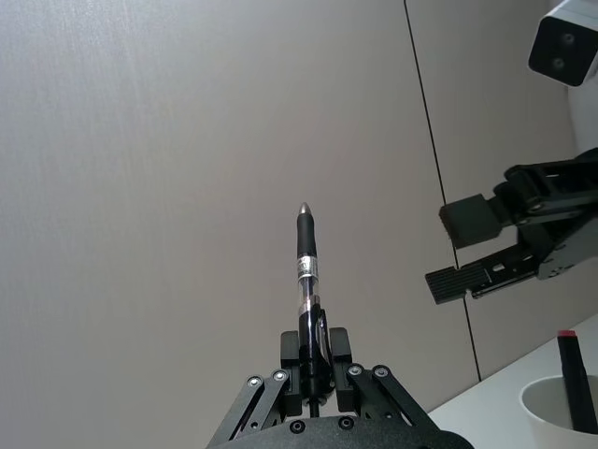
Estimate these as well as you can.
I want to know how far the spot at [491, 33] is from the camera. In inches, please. 24.6 in
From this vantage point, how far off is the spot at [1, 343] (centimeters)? 29.0 cm
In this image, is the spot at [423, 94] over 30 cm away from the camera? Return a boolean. True
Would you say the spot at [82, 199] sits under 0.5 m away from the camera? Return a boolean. True
